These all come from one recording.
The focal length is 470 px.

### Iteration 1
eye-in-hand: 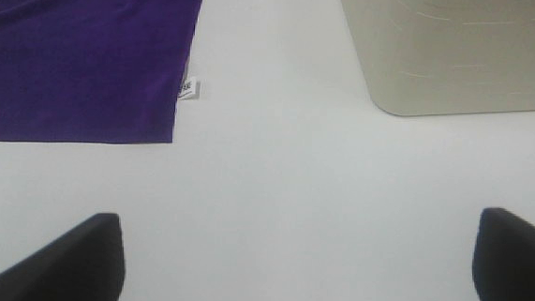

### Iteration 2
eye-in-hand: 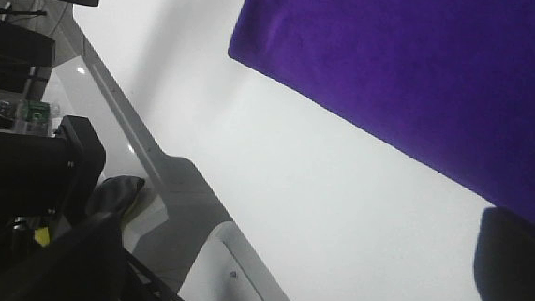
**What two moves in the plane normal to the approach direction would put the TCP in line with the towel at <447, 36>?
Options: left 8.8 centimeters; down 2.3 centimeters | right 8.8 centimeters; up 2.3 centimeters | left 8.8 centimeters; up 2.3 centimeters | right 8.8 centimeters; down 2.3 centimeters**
right 8.8 centimeters; up 2.3 centimeters

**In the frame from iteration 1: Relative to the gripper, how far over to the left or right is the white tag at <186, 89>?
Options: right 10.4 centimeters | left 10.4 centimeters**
left 10.4 centimeters

